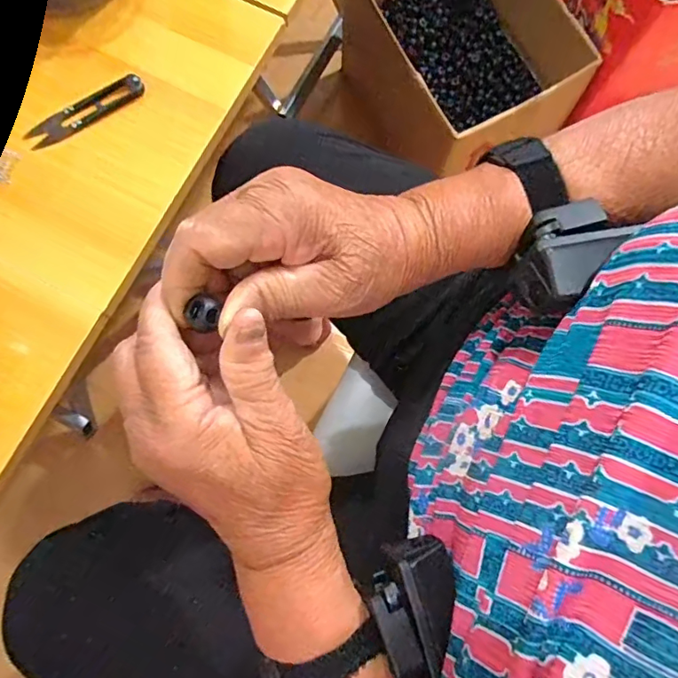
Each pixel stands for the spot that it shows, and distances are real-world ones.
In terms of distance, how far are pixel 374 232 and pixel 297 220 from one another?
3.8 cm

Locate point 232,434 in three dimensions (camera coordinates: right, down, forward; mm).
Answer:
(-45, 40, 214)

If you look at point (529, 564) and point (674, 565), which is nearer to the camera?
point (674, 565)

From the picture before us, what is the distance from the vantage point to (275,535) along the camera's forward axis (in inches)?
8.79

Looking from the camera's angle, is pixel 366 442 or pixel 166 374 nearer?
pixel 166 374

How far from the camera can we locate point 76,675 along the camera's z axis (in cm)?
34.9

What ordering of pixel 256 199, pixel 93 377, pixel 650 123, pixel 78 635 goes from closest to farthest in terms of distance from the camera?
pixel 256 199 → pixel 650 123 → pixel 78 635 → pixel 93 377

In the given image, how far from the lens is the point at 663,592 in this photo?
15.3cm

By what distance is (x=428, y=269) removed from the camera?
251 mm

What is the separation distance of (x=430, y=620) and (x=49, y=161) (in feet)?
1.398

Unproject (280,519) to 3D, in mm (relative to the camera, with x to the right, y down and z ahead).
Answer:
(-25, 79, 220)

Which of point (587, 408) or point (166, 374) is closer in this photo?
point (587, 408)

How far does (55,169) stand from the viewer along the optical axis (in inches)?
16.04

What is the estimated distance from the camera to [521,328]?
282 millimetres

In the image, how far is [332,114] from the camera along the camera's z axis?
1060mm

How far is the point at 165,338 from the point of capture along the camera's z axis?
0.726 feet

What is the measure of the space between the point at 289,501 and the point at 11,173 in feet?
1.195

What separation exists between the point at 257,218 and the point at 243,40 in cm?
31.2

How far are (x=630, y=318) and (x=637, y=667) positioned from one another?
11.6 centimetres

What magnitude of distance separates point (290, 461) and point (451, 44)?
2.928 ft

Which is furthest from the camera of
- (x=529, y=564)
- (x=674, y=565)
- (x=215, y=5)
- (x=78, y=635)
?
(x=215, y=5)

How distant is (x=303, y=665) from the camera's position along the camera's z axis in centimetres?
22.4

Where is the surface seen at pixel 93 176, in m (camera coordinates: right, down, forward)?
(-0.198, -0.131, 0.407)
